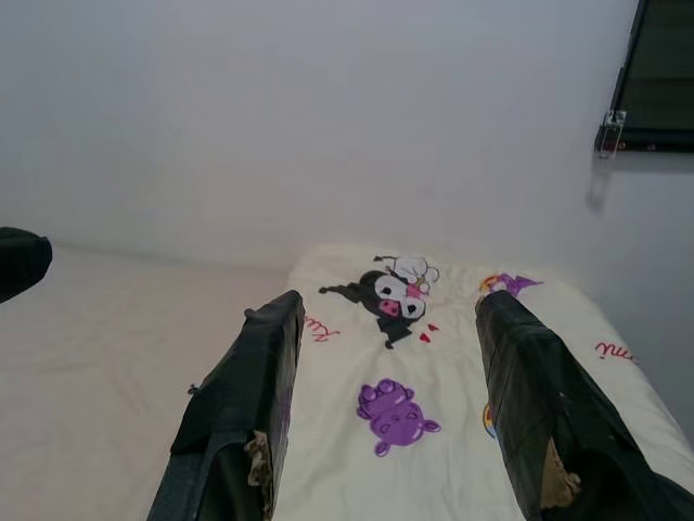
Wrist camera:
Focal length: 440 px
Prompt: Find the depth of point (204, 46). (Unit: cm) Digits only.
Response: 84.2

Prompt: How far back from the lens is point (108, 28) in cm? Digits only.
Response: 85.6

Prompt: How far apart, point to point, are point (588, 352) and point (204, 46) in cm? Digits only.
Response: 88.2

